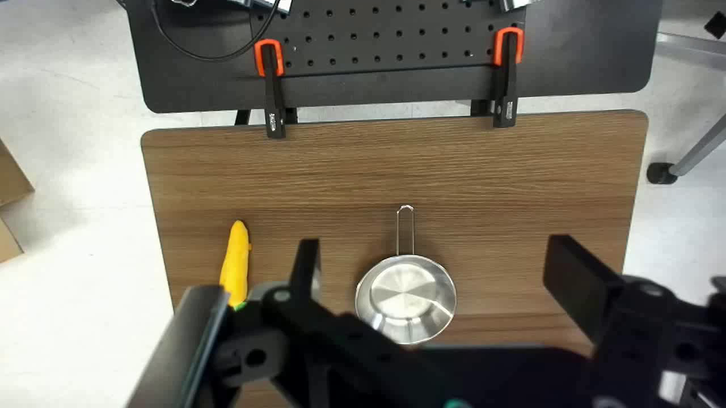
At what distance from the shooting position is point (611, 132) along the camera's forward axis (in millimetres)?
510

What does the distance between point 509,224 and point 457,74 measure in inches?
8.27

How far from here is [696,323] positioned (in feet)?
0.368

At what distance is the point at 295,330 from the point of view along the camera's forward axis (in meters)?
0.102

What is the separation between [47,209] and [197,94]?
1138mm

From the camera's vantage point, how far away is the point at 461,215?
0.548m

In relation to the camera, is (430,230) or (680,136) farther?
(680,136)

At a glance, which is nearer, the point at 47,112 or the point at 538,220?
the point at 538,220

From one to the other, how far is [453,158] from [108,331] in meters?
1.463

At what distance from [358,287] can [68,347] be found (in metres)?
1.435

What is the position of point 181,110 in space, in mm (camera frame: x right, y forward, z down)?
(-220, 503, -115)

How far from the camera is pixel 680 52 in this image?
3.494ft

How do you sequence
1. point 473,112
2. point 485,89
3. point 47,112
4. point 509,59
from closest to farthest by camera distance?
point 509,59 < point 485,89 < point 473,112 < point 47,112

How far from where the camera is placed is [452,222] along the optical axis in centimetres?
55.2

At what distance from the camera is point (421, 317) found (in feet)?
1.939

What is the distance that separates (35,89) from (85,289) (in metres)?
0.649

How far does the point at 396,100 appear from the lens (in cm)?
49.4

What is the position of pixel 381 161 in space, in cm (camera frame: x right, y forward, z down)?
(2.2, 52.1, -5.5)

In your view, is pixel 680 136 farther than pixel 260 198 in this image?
Yes

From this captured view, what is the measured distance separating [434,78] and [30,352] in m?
1.753

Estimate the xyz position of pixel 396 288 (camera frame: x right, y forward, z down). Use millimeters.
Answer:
(45, 572, 114)

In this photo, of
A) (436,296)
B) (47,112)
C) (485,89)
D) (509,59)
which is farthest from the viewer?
(47,112)

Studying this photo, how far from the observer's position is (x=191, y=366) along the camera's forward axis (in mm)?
88
